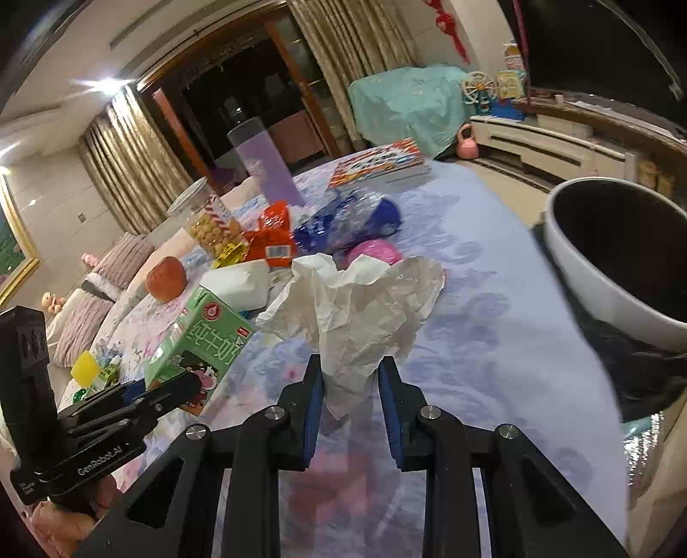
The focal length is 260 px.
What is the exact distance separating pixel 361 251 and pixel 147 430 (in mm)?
209

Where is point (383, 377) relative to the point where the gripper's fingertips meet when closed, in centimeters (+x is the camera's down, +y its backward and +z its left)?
(-0.6, 3.4, -1.2)

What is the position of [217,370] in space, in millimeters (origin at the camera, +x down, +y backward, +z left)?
(50, -157, 88)

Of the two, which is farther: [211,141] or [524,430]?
[211,141]

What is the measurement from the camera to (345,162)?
48.0 centimetres

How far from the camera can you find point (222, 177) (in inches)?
110.04

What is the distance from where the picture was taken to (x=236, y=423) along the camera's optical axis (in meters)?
0.173

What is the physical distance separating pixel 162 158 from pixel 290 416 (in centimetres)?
291.5

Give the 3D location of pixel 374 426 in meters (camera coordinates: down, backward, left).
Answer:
(0.074, -0.136, -0.014)

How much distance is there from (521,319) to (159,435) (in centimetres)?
33.3

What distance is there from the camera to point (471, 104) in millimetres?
1296

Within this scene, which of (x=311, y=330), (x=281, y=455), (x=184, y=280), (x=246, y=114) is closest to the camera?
(x=281, y=455)

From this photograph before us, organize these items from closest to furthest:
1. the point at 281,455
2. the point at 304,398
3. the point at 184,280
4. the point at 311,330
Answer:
the point at 281,455
the point at 304,398
the point at 311,330
the point at 184,280

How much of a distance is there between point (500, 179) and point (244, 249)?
150.2cm

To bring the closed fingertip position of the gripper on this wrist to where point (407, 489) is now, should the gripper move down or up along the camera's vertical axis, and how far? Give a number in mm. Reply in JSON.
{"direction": "down", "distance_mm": 59}

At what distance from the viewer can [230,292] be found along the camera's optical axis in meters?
0.235

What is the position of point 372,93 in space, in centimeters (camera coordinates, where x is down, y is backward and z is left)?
(-160.9, -165.5, -18.1)

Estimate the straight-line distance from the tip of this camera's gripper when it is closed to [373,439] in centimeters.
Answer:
4.5

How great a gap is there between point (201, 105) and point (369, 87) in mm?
2392

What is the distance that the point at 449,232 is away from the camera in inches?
8.86

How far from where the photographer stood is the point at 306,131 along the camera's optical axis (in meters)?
3.111

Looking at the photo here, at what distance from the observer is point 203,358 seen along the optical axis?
0.490 ft

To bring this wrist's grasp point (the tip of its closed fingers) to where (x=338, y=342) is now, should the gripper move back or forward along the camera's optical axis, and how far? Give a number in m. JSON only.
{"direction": "back", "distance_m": 0.031}

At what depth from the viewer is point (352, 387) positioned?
0.104 meters

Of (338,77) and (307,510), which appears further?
(338,77)

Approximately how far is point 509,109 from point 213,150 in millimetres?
3502

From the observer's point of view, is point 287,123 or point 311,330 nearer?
point 311,330
